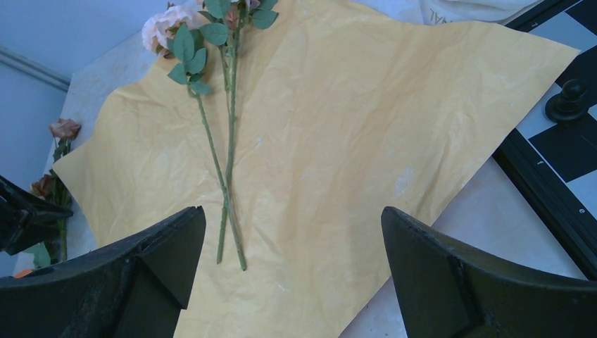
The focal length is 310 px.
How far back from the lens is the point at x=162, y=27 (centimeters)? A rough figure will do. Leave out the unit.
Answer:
49
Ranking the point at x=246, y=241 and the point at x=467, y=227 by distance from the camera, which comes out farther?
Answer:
point at x=246, y=241
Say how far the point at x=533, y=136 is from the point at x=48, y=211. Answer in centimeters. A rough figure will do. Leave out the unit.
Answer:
66
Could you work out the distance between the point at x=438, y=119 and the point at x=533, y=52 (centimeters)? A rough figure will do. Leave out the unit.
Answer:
7
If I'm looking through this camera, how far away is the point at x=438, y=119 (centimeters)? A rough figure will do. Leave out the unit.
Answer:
24
